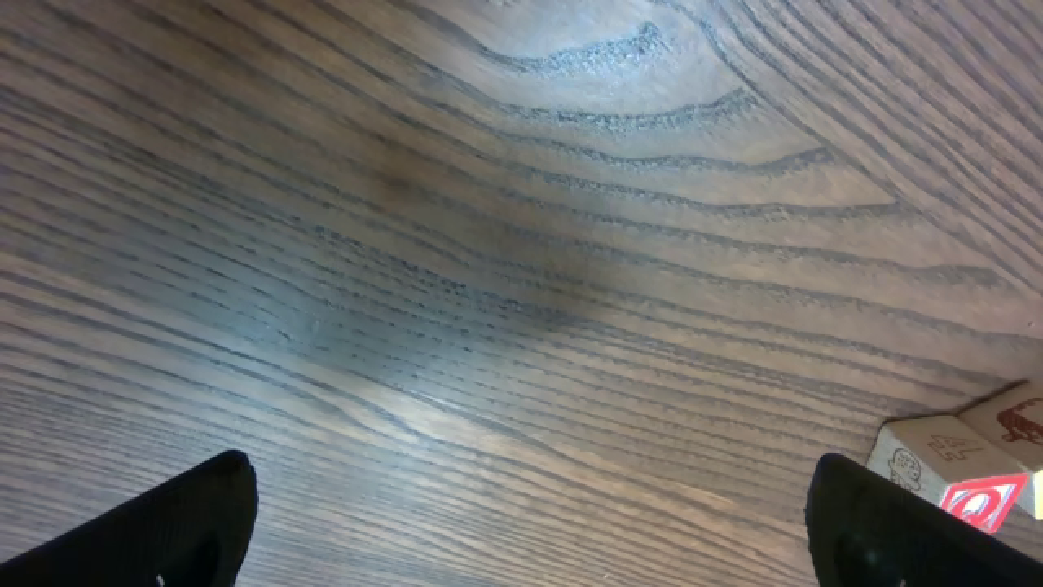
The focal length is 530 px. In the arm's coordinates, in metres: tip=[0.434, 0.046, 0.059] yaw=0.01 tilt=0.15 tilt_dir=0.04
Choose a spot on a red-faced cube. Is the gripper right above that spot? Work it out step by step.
Red-faced cube: at (932, 455)
Spot straight below the gripper: (487, 311)
Offset right in the image ≈ 0.153 m
Offset up in the image ≈ -0.058 m
Image right, in the arm's axes = (cos(yaw), sin(yaw)) = (cos(0.01), sin(0.01)) = (1.000, 0.010)
Image up, in the arm's axes = (-sin(yaw), cos(yaw)) = (-0.010, 1.000)
Move = offset right × image right + offset up × image up = 0.153 × (1.000, 0.010) + (-0.058) × (-0.010, 1.000) = (0.154, -0.056) m
Goal = tip + move = (0.434, 0.046) + (0.154, -0.056) = (0.588, -0.010) m
Distance to move = √(0.154² + (-0.056)²) = 0.164 m
Lined up (within 0.02 m)? 0.164 ≥ 0.02, so no
